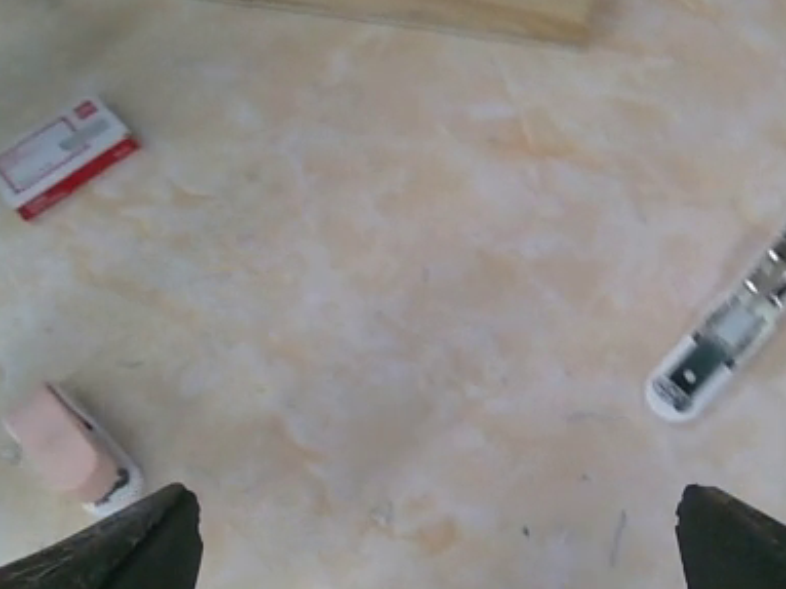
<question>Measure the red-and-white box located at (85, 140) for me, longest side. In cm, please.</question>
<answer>6.7</answer>
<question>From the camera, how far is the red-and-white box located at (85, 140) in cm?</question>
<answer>40.3</answer>
